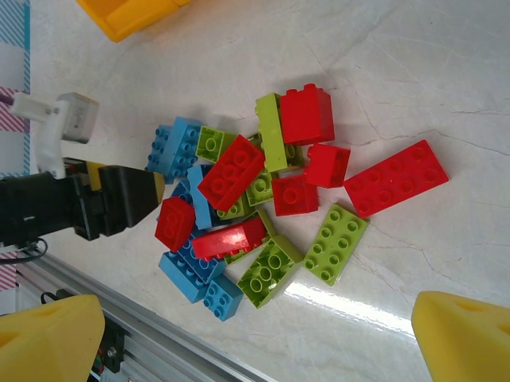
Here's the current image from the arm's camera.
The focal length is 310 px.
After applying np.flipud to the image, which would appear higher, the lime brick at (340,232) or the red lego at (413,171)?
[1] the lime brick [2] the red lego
1
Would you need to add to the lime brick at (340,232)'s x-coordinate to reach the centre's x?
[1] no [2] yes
1
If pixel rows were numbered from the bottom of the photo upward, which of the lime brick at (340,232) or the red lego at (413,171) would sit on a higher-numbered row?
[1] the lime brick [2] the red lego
2
